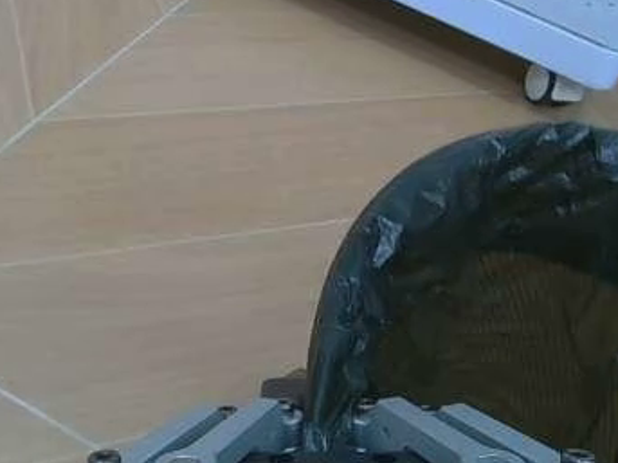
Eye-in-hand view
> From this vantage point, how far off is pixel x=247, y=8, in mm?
748 mm.
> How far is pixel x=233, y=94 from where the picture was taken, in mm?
655 mm.
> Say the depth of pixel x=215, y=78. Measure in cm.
66.3 cm.
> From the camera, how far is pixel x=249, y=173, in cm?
59.4 cm.
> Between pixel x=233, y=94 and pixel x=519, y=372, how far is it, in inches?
17.7 in.
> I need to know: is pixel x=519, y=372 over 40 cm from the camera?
Nope.
